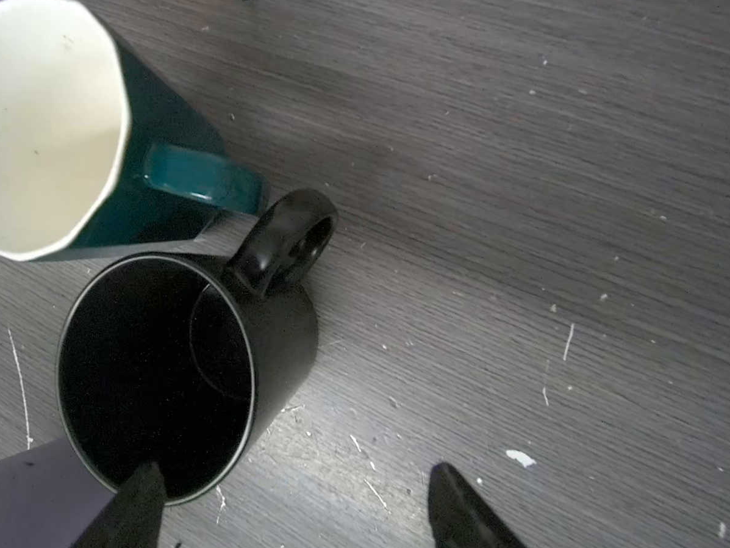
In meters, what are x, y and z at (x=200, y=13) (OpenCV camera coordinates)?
(-0.097, -0.142, 0.220)

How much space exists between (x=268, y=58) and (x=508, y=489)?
9.54 inches

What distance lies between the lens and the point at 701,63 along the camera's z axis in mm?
202

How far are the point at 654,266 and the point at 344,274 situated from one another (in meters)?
0.141

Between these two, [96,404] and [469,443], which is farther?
[469,443]

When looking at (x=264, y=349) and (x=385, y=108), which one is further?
(x=385, y=108)

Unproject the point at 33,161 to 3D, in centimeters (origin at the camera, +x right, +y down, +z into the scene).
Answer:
(-14.0, -4.4, 15.2)

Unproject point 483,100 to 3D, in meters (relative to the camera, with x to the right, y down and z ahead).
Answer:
(0.057, -0.081, 0.211)

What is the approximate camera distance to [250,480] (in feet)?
0.760

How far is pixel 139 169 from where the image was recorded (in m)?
0.124

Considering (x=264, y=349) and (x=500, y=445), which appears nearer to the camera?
(x=264, y=349)

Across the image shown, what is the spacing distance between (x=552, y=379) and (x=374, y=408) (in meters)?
0.086

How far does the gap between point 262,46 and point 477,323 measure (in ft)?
0.593

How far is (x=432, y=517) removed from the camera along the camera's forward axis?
10.1 cm

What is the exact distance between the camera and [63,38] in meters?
0.127

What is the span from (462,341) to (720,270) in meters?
0.111

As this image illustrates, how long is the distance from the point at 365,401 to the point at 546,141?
0.150m

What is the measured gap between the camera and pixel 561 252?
21.1 cm

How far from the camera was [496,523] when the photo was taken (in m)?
0.080

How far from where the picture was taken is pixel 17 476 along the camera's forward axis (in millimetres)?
181

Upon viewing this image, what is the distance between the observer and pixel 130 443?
0.510 feet
